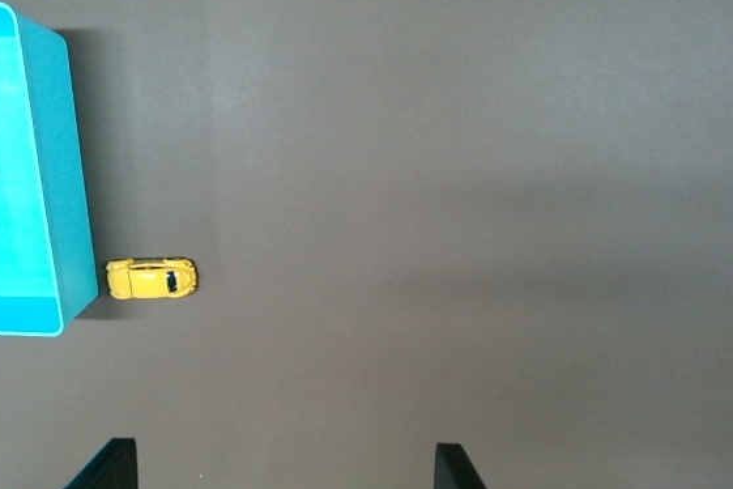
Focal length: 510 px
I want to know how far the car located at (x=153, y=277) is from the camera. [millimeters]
588 mm
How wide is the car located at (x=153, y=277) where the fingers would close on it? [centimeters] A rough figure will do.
5 cm
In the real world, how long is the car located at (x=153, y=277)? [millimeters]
107 mm
